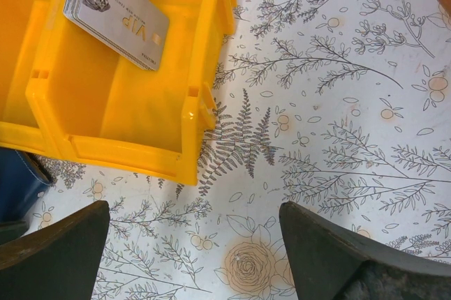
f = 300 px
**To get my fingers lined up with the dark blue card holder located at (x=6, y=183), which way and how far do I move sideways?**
17.6 cm to the left

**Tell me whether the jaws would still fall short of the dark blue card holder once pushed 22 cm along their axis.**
no

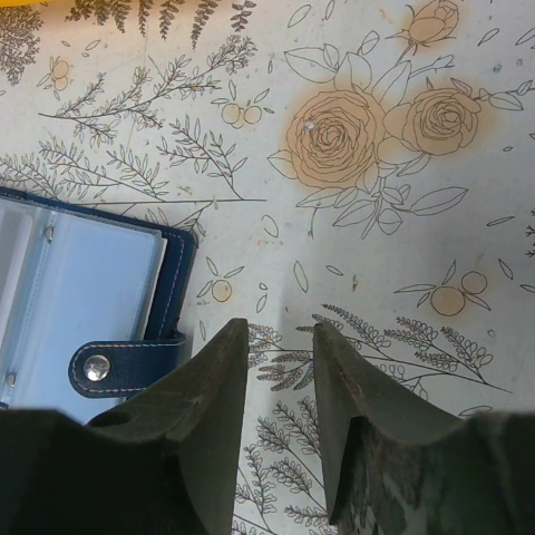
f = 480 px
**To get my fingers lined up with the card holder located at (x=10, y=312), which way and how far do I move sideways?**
12.7 cm to the left

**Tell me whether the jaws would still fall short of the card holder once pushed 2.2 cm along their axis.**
yes

